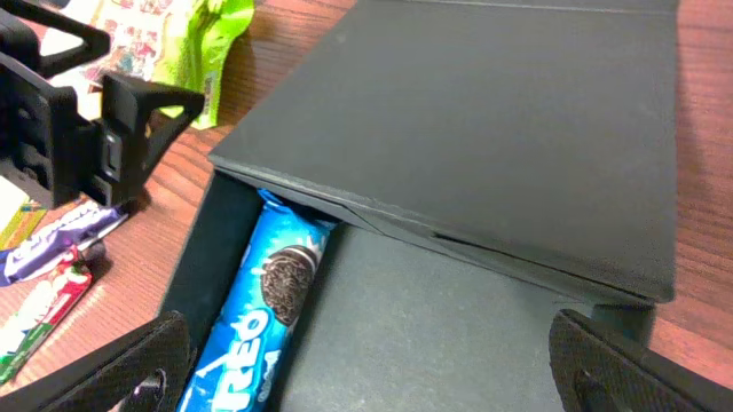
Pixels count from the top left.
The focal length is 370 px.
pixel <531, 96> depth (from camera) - 192 mm
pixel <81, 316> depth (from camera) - 304 mm
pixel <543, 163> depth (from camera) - 163 mm
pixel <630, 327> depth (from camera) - 133 mm
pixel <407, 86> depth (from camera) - 212 mm
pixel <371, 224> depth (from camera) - 198 mm
